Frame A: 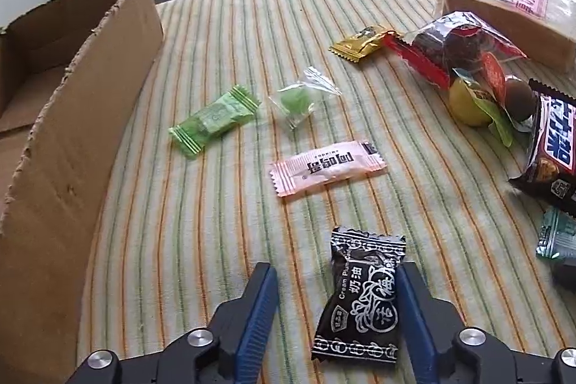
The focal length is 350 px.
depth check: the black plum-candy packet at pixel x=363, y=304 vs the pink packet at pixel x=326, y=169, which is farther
The pink packet.
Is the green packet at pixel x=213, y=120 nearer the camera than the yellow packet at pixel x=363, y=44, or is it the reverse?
The green packet.
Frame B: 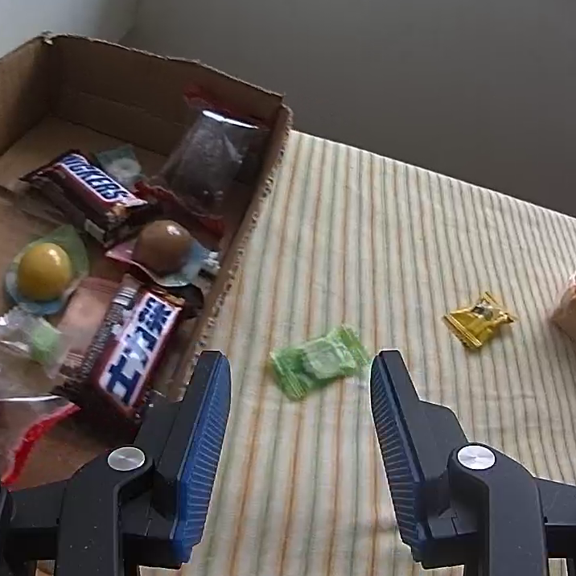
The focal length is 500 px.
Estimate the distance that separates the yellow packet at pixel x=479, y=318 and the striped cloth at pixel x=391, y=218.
8.9cm.
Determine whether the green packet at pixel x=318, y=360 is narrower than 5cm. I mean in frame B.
Yes.
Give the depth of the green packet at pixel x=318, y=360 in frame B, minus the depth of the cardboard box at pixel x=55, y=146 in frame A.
12.5cm.
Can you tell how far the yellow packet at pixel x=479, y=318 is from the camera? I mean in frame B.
27.1cm.
